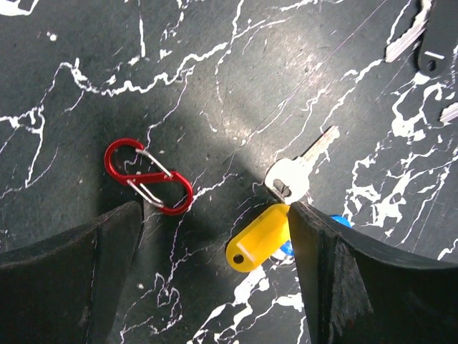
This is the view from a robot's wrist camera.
How far must you still advance to be level with the bare metal key at pixel column 290, row 172? Give it in centimeters.

2.1

Do I correct left or right to get aligned with the bare metal key at pixel column 290, row 172?

right

Please estimate the fingertips' distance from the yellow key at pixel column 262, row 236. Give it in centimeters.

3.5

